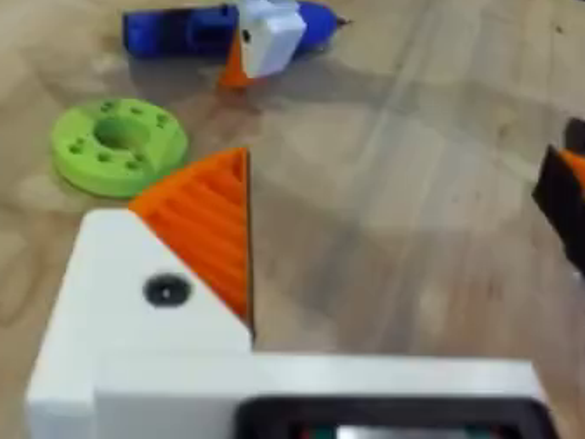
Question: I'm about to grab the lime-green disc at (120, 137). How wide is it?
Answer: 0.085m

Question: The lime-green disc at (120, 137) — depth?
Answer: 0.438m

